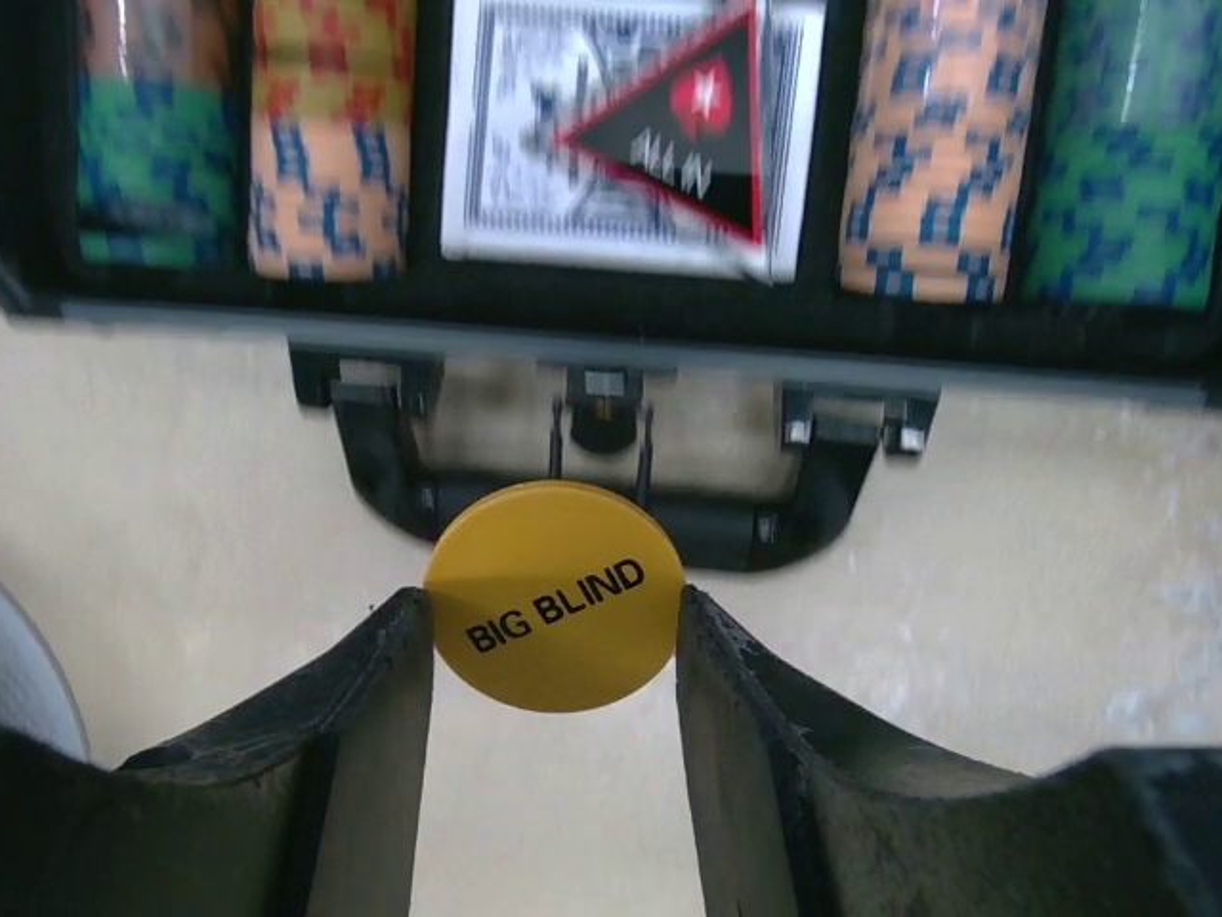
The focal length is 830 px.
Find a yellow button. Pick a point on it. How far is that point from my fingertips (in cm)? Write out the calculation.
Where the fingertips would meet: pixel (558, 617), depth ≈ 14.8 cm
Yellow button: pixel (554, 585), depth ≈ 13.9 cm
Forward = object depth − fingertip depth = 13.9 − 14.8 = -0.9 cm
Right of the fingertips ≈ -0.1 cm
Down from the fingertips ≈ -0.7 cm
Distance = √(forward² + right² + down²) = √((-0.9)² + (-0.1)² + (-0.7)²) = 1.1 cm
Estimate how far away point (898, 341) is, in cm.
19.4
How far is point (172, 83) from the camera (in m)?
0.198
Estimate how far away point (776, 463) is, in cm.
23.3
